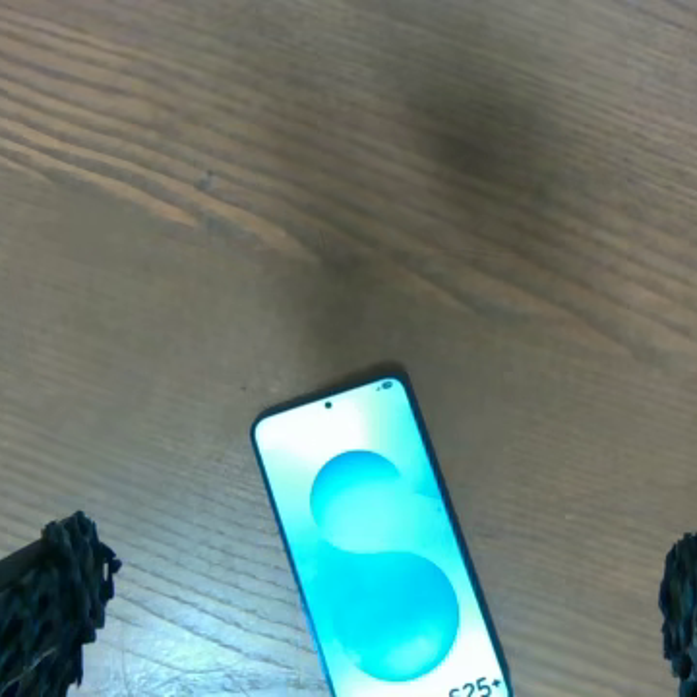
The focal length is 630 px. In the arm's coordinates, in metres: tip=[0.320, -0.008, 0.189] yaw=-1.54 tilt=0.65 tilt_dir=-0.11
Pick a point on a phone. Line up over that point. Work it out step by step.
Phone: at (403, 632)
Where the gripper would land: (336, 504)
Gap right in the picture ≈ 0.030 m
Gap up in the picture ≈ -0.055 m
Picture right, in the arm's axes = (cos(yaw), sin(yaw)) = (cos(-1.54), sin(-1.54)) = (0.031, -1.000)
Picture up, in the arm's axes = (-sin(yaw), cos(yaw)) = (1.000, 0.031)
Move = gap right × picture right + gap up × picture up = 0.030 × (0.031, -1.000) + (-0.055) × (1.000, 0.031) = (-0.054, -0.032) m
Target = tip + move = (0.320, -0.008) + (-0.054, -0.032) = (0.266, -0.040) m
Distance to move = √((-0.054)² + (-0.032)²) = 0.063 m
Lined up to begin with (within 0.02 m)? 0.063 ≥ 0.02, so no
